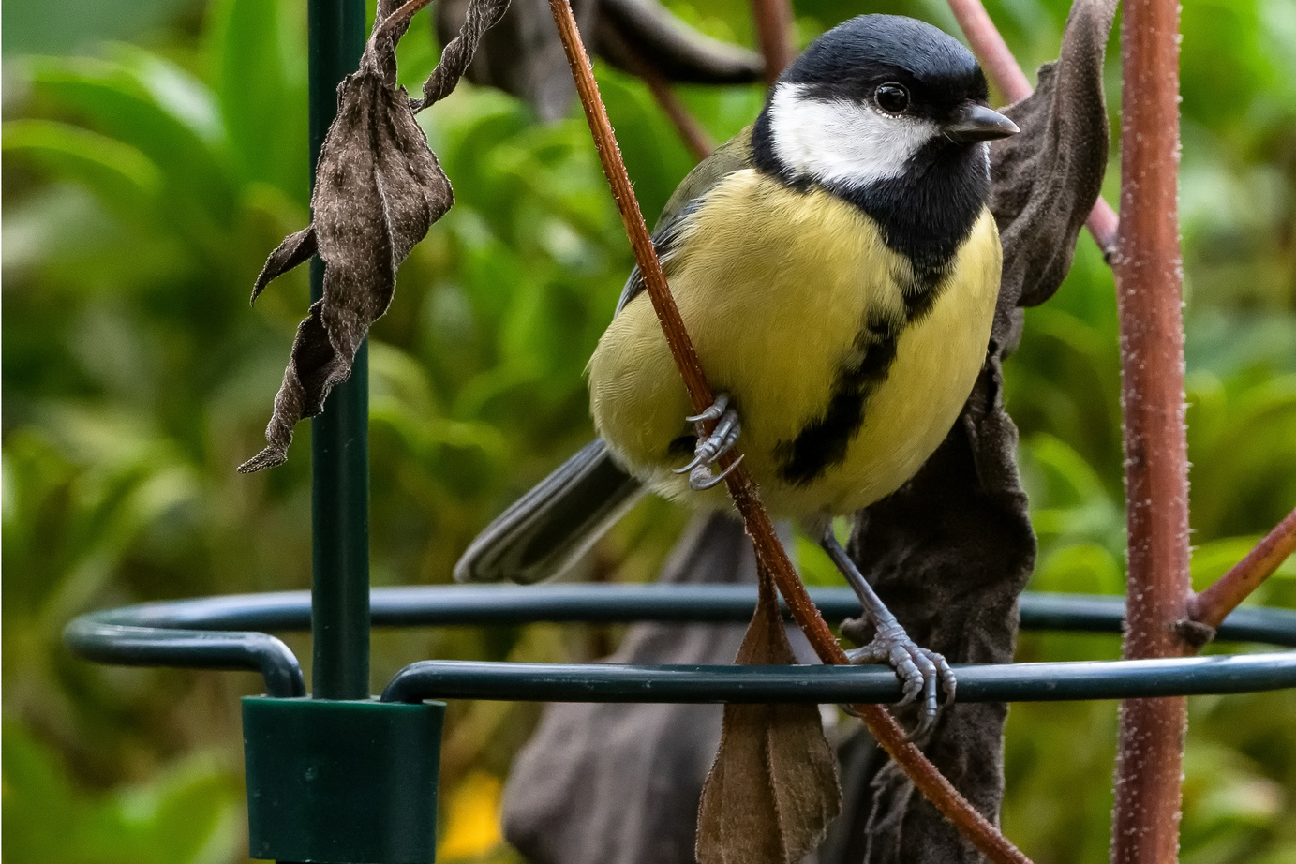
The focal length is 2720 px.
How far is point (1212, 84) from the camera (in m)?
0.533
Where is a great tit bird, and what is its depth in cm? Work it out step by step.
Position in the image: (797, 317)
Edges: (534, 581), (963, 47)
Size in pixels = sqrt((963 - 534)^2 + (581 - 47)^2) = 685 px
Actual size ≈ 10.2 cm
Depth = focal length * actual size / size in pixels = 2720 * 10.2 / 685 = 40.5 cm
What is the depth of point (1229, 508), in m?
0.515
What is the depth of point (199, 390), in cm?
55.0
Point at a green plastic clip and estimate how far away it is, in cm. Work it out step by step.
Position in the image: (342, 780)
Edges: (245, 766), (436, 793)
Size in pixels = sqrt((436 - 245)^2 + (793 - 766)^2) = 193 px
Actual size ≈ 2.4 cm
Depth = focal length * actual size / size in pixels = 2720 * 2.4 / 193 = 33.8 cm
